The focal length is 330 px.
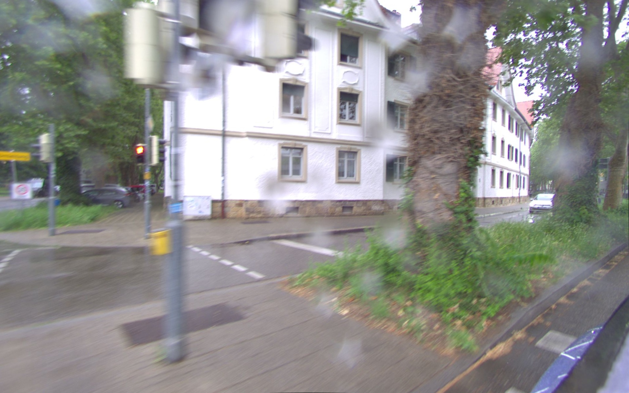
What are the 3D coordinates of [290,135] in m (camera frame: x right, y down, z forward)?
(-0.97, -2.68, 15.67)

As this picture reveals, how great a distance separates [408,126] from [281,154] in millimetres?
11192

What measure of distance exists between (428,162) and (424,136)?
0.39 m

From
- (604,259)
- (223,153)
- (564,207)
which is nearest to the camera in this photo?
(604,259)

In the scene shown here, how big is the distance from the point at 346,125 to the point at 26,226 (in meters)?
14.2

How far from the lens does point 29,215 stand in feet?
41.2

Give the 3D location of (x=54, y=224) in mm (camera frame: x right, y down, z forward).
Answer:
(-9789, 1186, 12456)

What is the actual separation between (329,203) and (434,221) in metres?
12.0

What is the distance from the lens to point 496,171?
99.5 ft

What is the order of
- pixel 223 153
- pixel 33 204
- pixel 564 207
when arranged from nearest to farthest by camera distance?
pixel 564 207 < pixel 223 153 < pixel 33 204

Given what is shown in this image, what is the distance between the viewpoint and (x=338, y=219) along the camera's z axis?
14982 mm

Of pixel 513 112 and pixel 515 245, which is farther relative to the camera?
pixel 513 112

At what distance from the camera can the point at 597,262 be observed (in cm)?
623

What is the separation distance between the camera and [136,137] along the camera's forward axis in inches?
1763

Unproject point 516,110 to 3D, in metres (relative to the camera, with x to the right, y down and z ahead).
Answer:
(22.02, -8.50, 34.81)

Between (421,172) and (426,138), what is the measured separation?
48 cm

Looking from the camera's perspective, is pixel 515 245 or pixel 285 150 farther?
pixel 285 150

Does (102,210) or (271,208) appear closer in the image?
(271,208)

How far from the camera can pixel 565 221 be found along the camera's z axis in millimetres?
9349

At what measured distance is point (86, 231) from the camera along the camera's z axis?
1137 centimetres

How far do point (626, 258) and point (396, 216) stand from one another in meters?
6.42

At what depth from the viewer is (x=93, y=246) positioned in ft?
29.4

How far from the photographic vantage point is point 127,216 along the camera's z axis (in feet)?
50.5
